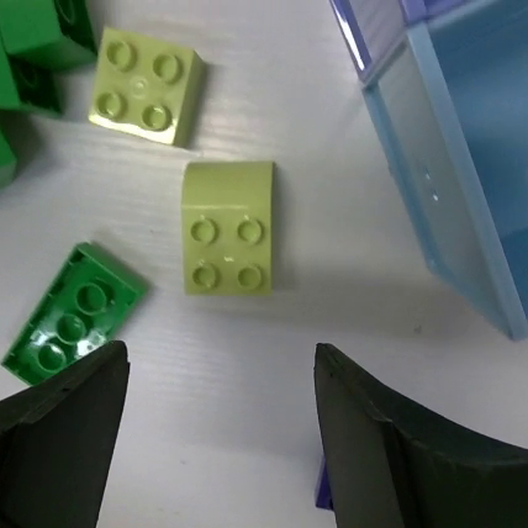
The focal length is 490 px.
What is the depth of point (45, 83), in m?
0.173
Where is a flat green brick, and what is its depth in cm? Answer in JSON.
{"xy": [73, 312], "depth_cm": 19.6}
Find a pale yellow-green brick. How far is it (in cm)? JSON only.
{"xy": [227, 242], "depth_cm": 17.1}
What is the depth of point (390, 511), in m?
0.075
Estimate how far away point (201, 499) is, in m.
0.220
